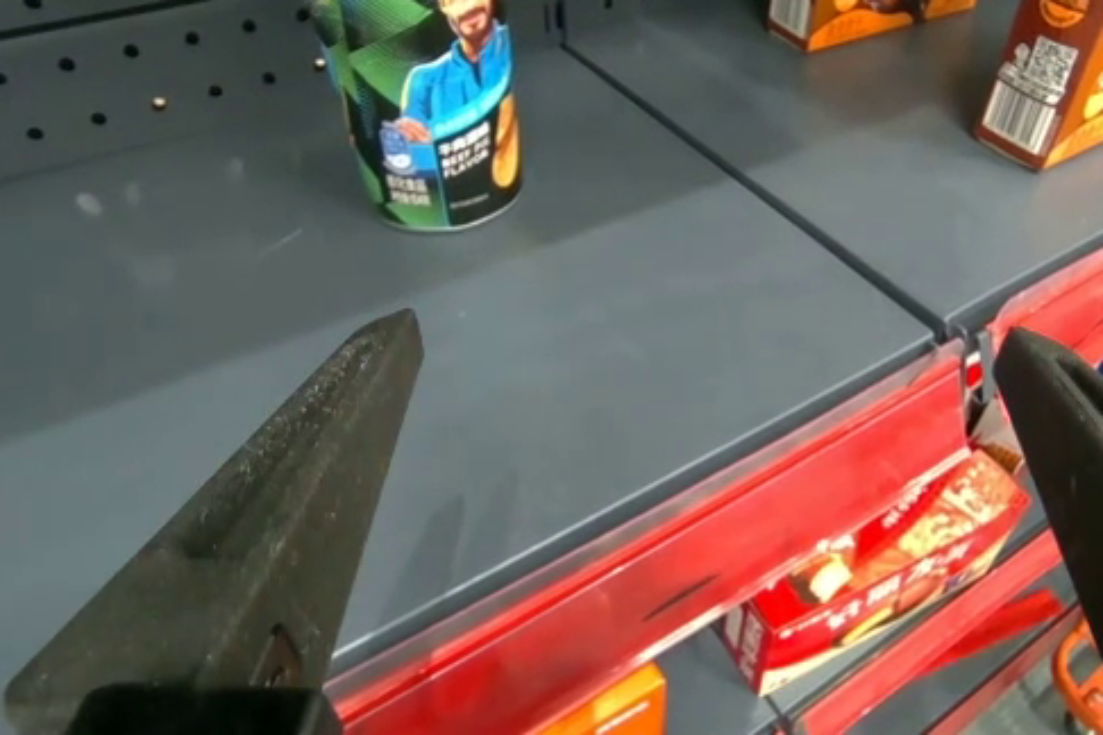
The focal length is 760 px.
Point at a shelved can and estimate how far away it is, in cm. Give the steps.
Position in the image: (414, 35)
Endpoints: (343, 103), (512, 83)
Apparent span = √((512 - 343)² + (103 - 83)²) = 170 px
True span ≈ 6.0 cm
Depth = focal length × true span / apparent span = 760 × 6.0 / 170 = 26.8 cm
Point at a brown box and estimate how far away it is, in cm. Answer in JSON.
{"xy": [838, 5], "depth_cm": 40.4}
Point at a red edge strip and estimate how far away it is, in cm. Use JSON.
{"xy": [918, 649], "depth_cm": 63.3}
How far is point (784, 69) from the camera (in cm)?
40.3
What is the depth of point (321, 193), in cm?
32.4
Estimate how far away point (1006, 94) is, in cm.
33.0
